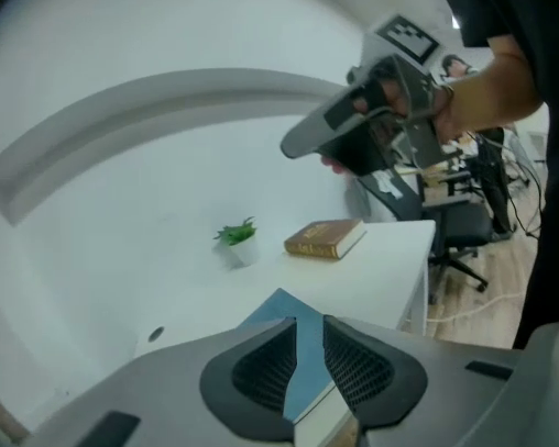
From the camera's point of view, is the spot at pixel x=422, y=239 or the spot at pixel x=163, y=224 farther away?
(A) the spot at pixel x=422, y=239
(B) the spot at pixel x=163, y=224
B
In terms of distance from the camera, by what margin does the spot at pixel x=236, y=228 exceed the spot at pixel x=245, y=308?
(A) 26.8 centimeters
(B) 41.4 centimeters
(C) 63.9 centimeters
A
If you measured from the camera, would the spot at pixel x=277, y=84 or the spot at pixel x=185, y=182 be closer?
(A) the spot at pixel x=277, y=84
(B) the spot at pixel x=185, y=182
B
